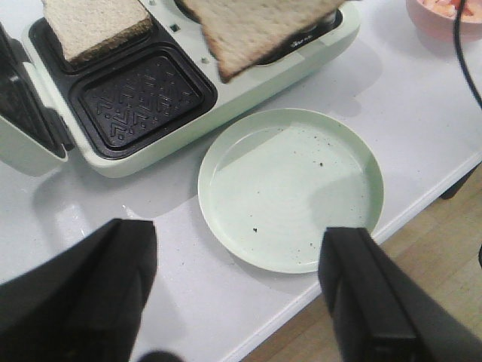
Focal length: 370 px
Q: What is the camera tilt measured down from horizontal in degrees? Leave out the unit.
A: 62
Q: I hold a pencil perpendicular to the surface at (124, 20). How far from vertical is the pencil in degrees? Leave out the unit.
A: 21
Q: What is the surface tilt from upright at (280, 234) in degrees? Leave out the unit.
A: 88
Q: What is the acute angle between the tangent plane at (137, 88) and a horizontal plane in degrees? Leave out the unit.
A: 2
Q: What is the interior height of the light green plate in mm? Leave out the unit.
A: 14
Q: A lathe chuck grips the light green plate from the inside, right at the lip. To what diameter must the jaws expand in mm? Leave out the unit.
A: 173
